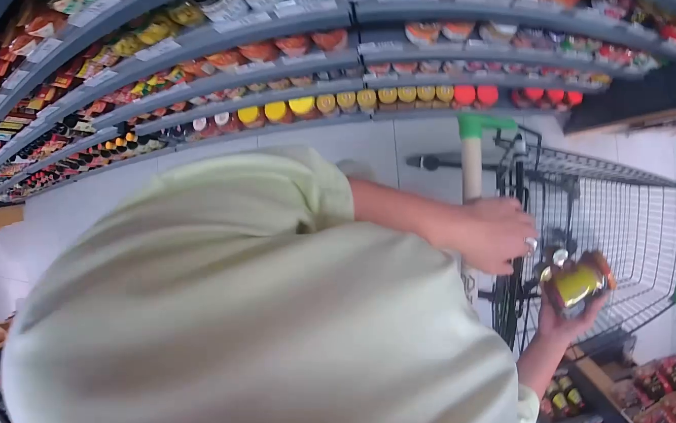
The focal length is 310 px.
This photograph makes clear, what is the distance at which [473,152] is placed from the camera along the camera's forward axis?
37.0cm

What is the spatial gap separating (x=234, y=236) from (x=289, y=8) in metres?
0.44

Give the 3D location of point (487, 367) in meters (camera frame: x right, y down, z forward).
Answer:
(0.113, 0.121, 0.199)

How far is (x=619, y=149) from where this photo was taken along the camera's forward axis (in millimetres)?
1065

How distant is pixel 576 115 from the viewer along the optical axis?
104.5cm

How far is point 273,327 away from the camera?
0.12m

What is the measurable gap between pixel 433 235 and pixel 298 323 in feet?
0.79

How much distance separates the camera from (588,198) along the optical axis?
76.5cm

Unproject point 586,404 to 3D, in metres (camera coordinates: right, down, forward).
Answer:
(1.014, 0.808, 0.796)

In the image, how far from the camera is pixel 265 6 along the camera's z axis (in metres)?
0.42

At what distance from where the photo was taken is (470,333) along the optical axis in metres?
0.21

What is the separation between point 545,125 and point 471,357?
4.441 ft

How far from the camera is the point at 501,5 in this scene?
0.40 metres

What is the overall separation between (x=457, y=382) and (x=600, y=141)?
154.0cm

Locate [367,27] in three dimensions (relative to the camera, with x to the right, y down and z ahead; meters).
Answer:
(0.061, -0.424, 0.629)

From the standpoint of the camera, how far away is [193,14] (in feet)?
1.39
